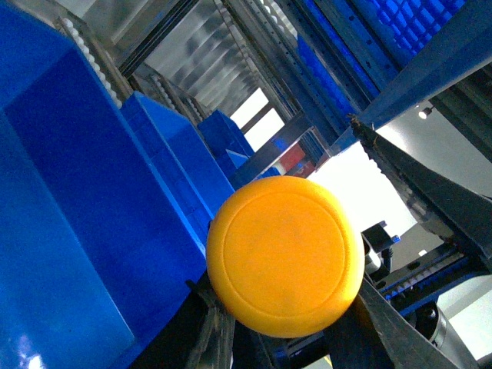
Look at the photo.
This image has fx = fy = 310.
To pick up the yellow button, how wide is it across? 1.4 inches
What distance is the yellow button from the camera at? 2.8 inches
